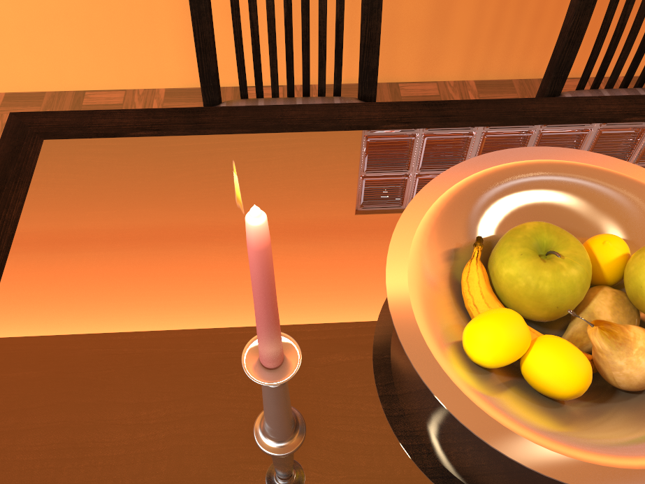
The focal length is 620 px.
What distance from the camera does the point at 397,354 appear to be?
56 centimetres

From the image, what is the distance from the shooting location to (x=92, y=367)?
0.55 meters

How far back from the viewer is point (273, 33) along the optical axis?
0.95m

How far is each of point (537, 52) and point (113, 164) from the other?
4.29 ft

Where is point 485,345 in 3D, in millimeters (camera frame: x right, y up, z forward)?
(124, -78, 472)

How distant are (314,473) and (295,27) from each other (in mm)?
1265

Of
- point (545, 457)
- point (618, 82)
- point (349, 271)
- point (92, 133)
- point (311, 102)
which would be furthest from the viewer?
point (618, 82)

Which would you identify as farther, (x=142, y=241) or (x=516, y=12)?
(x=516, y=12)

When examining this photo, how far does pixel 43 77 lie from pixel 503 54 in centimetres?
121

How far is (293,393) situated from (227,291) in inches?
4.9

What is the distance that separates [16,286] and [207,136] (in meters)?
0.27

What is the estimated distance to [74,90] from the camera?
5.42ft

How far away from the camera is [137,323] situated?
0.58 m

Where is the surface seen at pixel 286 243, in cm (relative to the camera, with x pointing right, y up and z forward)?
(-4, 0, 64)

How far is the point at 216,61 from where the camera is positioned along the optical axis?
0.98 meters

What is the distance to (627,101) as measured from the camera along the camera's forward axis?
2.55 ft

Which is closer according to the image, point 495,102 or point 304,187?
point 304,187

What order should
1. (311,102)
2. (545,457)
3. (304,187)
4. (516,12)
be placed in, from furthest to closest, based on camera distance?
1. (516,12)
2. (311,102)
3. (304,187)
4. (545,457)

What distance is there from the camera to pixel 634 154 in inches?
28.4

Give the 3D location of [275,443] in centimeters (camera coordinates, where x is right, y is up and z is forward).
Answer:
(-4, -16, 50)

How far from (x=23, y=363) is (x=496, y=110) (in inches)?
23.2

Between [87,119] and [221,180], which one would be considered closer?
[221,180]

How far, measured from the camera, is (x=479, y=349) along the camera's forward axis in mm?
474
